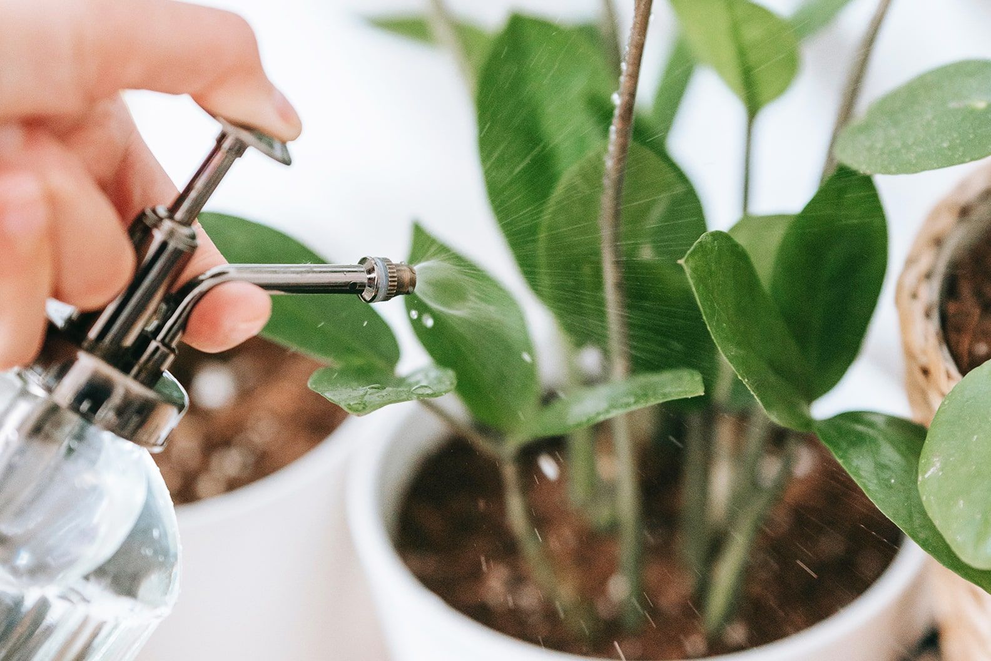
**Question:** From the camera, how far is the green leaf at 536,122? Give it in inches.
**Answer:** 12.1

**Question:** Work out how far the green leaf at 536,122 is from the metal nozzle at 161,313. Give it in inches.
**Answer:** 4.4

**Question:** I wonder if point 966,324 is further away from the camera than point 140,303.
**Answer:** Yes.

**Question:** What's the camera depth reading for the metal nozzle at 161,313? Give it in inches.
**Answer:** 9.6

